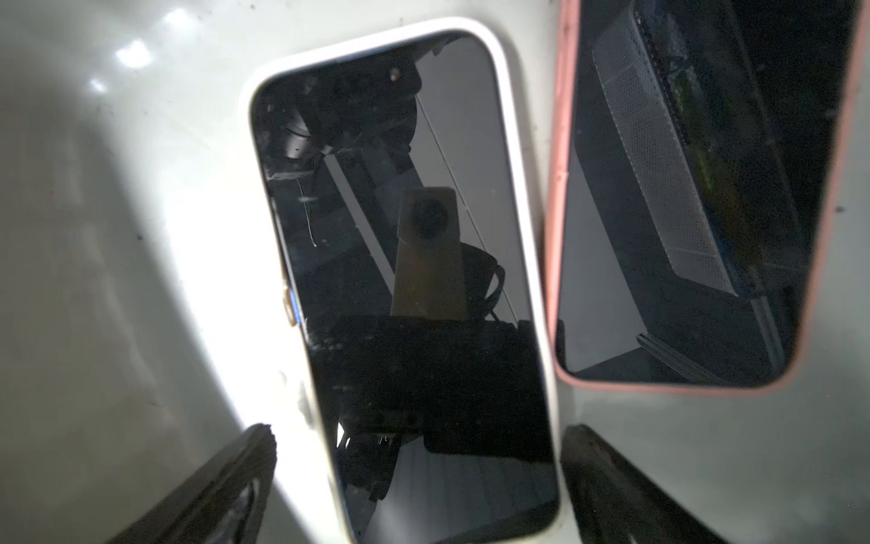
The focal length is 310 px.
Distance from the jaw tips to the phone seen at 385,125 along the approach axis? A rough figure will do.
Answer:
about 37 mm
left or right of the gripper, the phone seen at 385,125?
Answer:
left
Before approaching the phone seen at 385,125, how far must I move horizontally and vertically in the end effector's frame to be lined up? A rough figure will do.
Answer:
12 mm left and 82 mm up
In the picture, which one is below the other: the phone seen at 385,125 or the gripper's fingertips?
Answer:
the gripper's fingertips
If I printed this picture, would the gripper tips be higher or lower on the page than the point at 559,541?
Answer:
higher
